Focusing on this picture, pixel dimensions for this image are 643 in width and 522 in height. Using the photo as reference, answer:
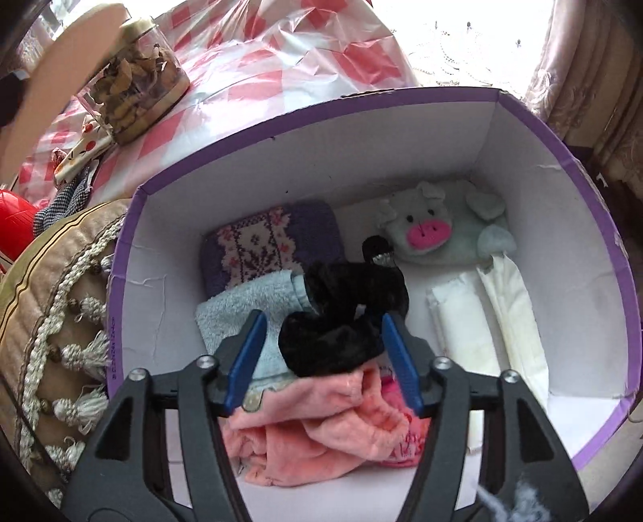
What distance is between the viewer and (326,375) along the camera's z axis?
14.1cm

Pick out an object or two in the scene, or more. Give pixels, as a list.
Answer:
- purple box [543, 133]

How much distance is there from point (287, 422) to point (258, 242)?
151 mm

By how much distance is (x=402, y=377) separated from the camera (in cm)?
7.9

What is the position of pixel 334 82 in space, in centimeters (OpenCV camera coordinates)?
(0.7, -13.1, 16.1)

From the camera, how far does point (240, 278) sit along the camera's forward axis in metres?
0.205

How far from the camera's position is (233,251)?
0.695 feet

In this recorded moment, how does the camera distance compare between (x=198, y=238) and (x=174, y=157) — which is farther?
(x=198, y=238)

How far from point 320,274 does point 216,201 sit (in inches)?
4.23

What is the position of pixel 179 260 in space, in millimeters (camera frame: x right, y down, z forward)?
(-131, 10, 196)

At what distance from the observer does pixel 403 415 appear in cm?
12.3

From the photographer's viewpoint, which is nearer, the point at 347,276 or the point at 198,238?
the point at 347,276

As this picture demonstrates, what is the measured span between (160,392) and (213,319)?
133 mm

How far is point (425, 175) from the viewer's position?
20.9 cm

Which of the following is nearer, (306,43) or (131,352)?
(131,352)

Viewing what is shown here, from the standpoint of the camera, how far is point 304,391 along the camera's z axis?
136mm

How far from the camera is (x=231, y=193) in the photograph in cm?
19.1

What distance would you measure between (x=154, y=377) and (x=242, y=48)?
40.8cm
